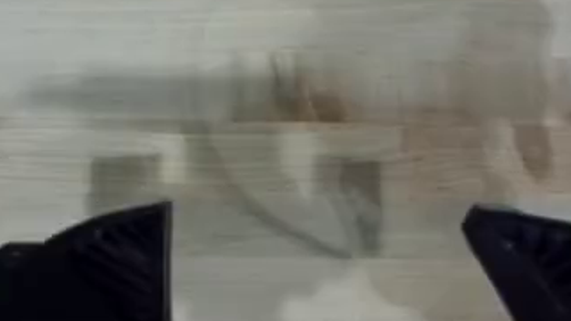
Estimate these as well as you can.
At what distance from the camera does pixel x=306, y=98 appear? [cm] 44.9cm or so.
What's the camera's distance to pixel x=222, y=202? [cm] I'd estimate 43.9cm.
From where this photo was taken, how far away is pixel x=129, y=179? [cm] Approximately 42.6cm.
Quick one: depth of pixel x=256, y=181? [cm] It's 44.3cm away.
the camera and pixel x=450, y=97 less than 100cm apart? yes
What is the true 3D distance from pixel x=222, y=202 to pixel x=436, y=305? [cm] Best guess: 16.4cm.
